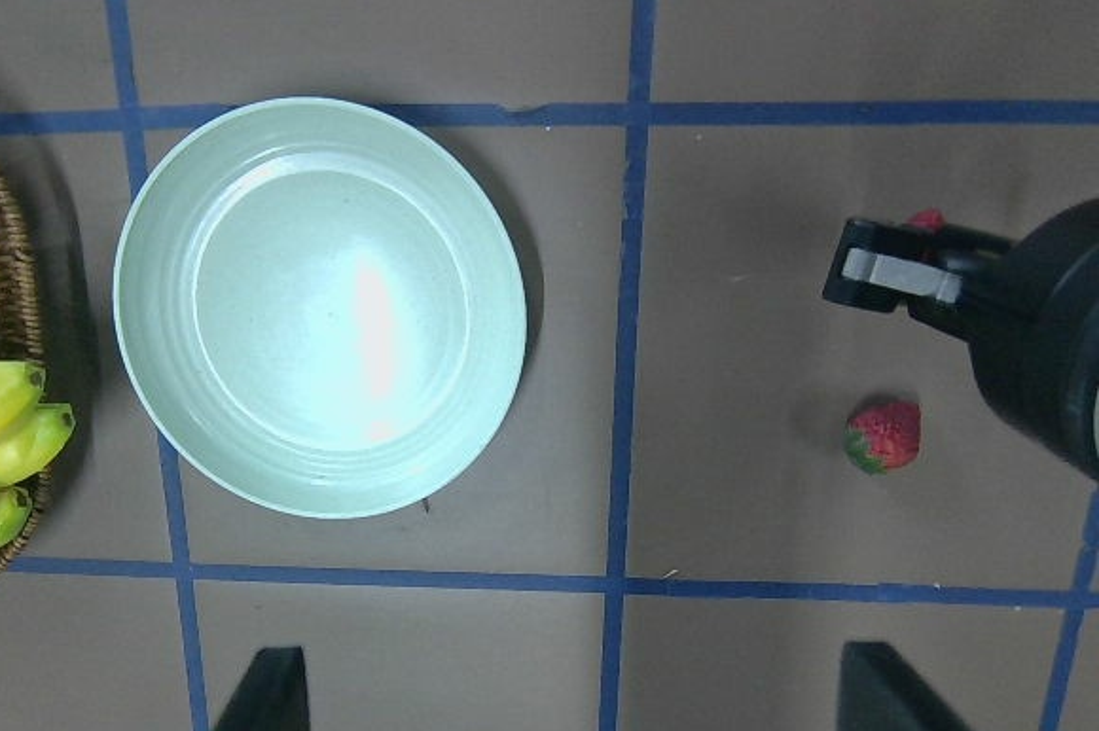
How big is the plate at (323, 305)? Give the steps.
Physical size: about 19.5 cm
Edge pixels: (319, 99), (319, 516)
Apparent size = 516 - 99 = 417 px
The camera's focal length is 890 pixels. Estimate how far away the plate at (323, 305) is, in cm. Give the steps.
Depth = focal length * physical size / apparent size = 890 * 19.5 / 417 = 41.6 cm
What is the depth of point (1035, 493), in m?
0.440
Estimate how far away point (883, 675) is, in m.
0.129
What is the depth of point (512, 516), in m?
0.464
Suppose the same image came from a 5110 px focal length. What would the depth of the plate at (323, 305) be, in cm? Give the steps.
Depth = focal length * physical size / apparent size = 5110 * 19.5 / 417 = 239.0 cm
